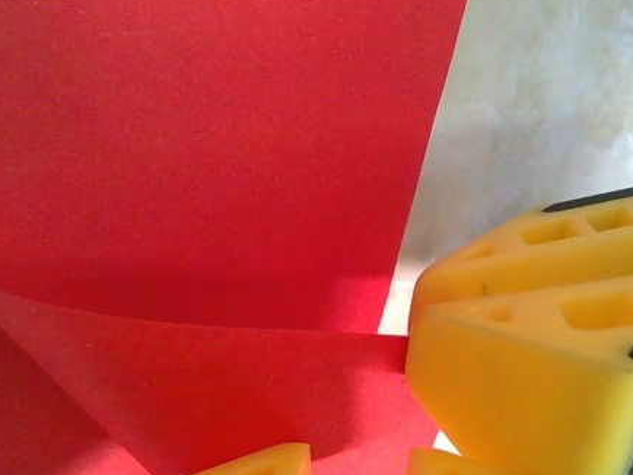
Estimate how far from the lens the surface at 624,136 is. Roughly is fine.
7 in
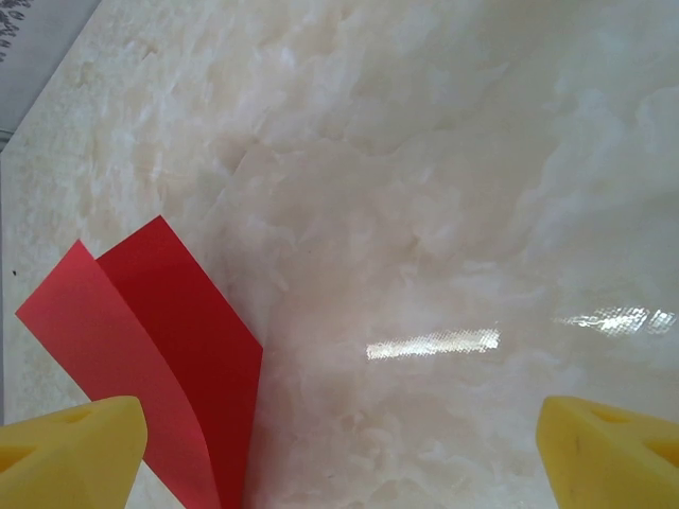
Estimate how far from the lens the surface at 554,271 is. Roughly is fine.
6 in
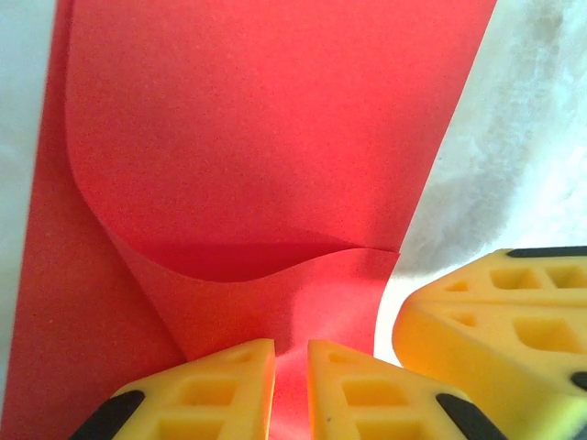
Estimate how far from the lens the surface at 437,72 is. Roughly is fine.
4 in
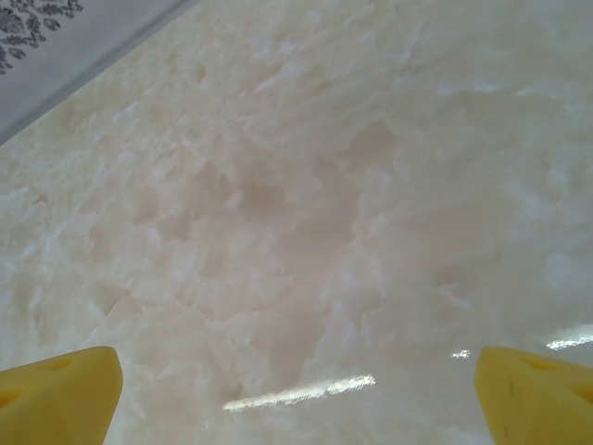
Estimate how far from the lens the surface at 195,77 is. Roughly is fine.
13 in
